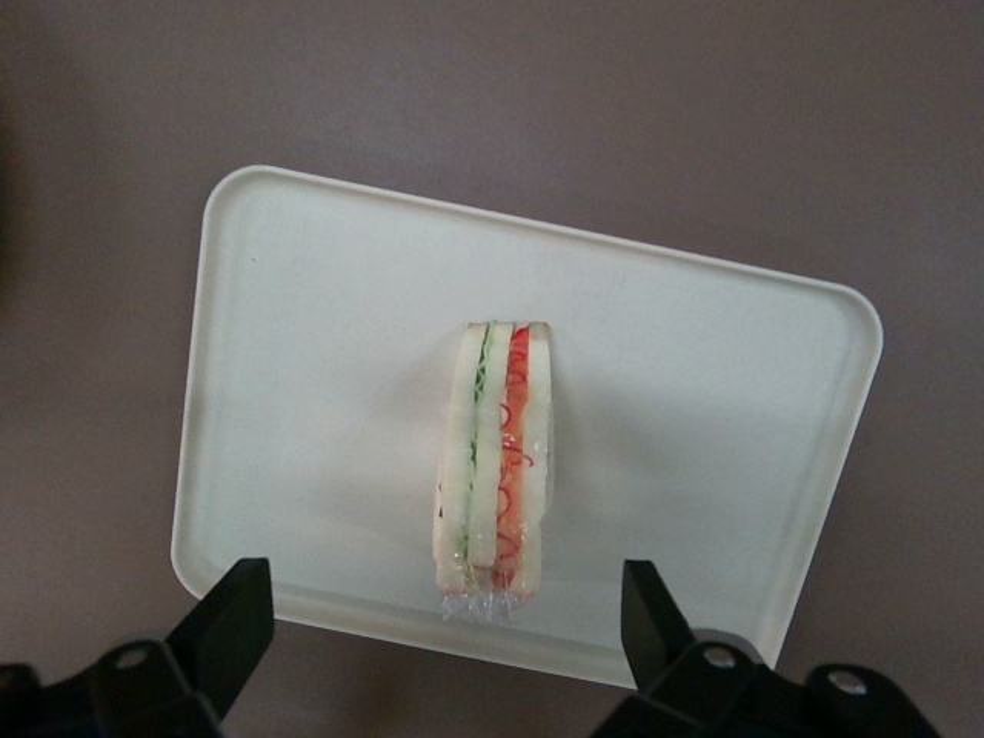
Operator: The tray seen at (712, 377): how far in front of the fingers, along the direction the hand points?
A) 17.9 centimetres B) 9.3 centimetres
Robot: A
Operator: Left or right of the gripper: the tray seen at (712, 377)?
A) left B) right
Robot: B
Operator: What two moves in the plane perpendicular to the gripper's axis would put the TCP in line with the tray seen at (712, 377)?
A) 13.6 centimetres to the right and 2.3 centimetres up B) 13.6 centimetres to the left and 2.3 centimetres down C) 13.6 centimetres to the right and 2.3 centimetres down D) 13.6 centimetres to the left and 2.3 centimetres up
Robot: A
